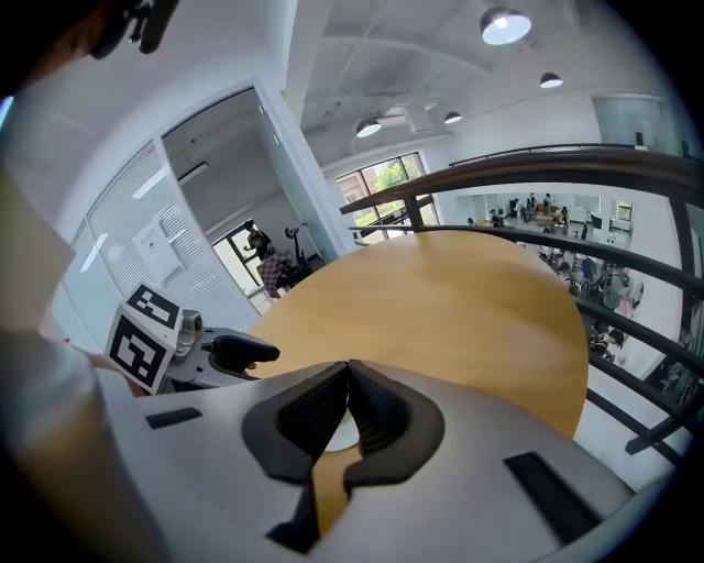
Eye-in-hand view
Is pixel <314, 238> at a shallower depth than pixel <282, 201>? Return a boolean. -> true
How far does the camera sit from pixel <337, 354> in metres? -> 0.3
How far from the camera would you say pixel <246, 223> is in metres? -> 3.4
Is pixel <277, 214> set back farther from the camera than pixel <274, 139>? Return a boolean. -> true
Please compute the straight-line distance between pixel <246, 223> and pixel <314, 238>. (in metres) -> 2.4
Give me the range from the camera to pixel <257, 164>. (in metres) -> 3.1
Taking depth into account, what's the distance between pixel <337, 354> and pixel <282, 201> in metres? -> 4.2
Estimate the real-world distance between pixel <257, 164> and pixel <274, 139>. (in metres) -> 2.8
